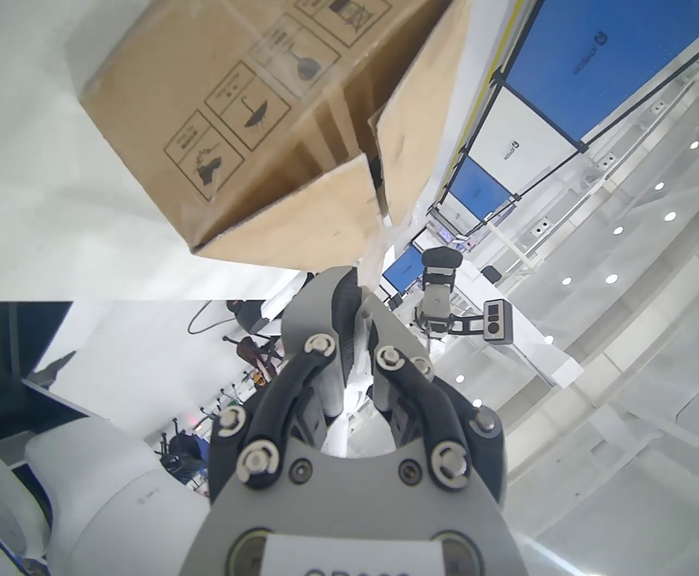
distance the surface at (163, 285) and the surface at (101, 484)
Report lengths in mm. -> 345 mm
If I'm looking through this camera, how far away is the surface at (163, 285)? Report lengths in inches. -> 16.3 in
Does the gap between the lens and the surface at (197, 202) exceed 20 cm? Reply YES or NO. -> NO
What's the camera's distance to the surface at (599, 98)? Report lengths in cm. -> 176.3 cm
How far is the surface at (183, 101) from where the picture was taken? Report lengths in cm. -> 15.1 cm
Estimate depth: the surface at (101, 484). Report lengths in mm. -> 389 mm
